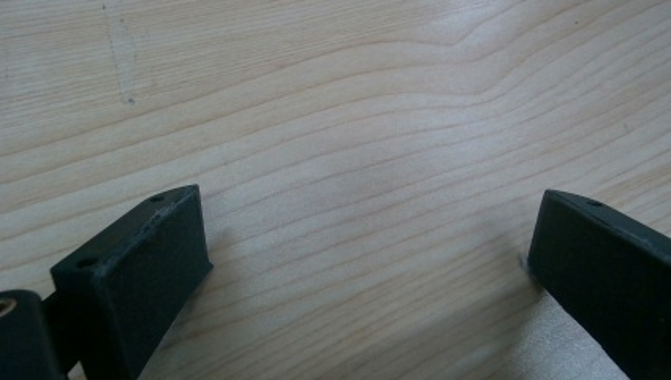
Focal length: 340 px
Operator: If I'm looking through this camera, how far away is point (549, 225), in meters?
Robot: Approximately 0.081 m.
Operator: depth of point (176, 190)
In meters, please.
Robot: Approximately 0.082 m.
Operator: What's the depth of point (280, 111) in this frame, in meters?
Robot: Approximately 0.120 m.
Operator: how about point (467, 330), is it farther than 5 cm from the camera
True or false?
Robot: True.
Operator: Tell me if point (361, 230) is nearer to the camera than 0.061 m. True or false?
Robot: False.
